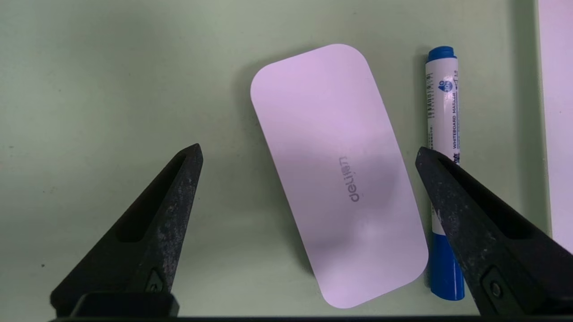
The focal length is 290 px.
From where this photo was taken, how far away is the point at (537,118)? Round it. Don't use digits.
eighteen centimetres
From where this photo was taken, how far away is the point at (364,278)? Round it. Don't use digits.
fifteen centimetres
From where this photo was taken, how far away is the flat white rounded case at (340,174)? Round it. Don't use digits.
fourteen centimetres
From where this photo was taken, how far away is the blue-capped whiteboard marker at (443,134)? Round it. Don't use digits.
sixteen centimetres
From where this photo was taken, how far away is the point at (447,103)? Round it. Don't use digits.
sixteen centimetres
